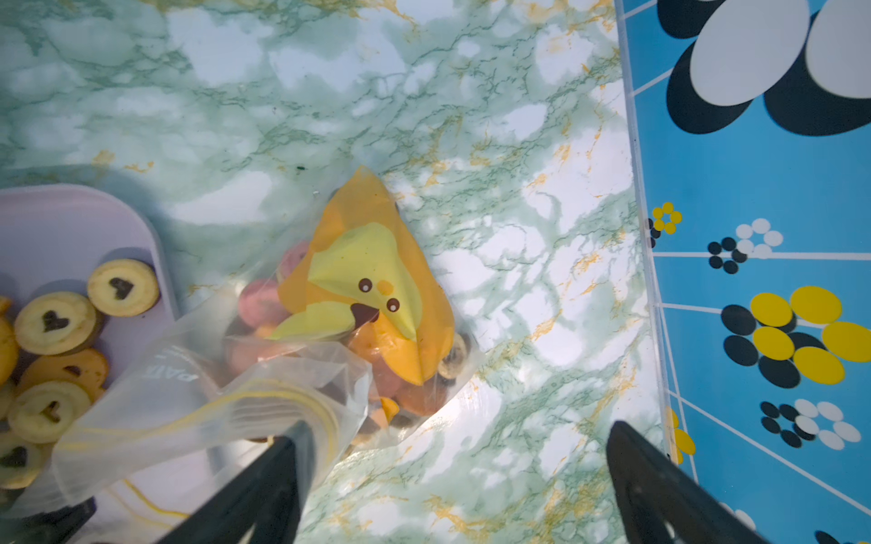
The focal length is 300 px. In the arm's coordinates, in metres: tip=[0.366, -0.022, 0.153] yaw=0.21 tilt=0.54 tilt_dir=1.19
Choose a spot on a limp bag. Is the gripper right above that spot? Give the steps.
Limp bag: pixel (319, 325)
Going straight down, the gripper lands at: (403, 351)
Offset right in the image ≈ -0.048 m
Offset up in the image ≈ 0.017 m
Image right, in the arm's axes = (cos(yaw), sin(yaw)) = (cos(0.21), sin(0.21)) = (0.978, 0.208)
Image up, in the arm's axes = (-sin(yaw), cos(yaw)) = (-0.208, 0.978)
Move = offset right × image right + offset up × image up = -0.048 × (0.978, 0.208) + 0.017 × (-0.208, 0.978) = (-0.050, 0.007) m
Goal = tip + move = (0.366, -0.022) + (-0.050, 0.007) = (0.316, -0.015) m
Distance to move = √((-0.050)² + 0.007²) = 0.050 m
Lined up (within 0.02 m)? 0.050 ≥ 0.02, so no
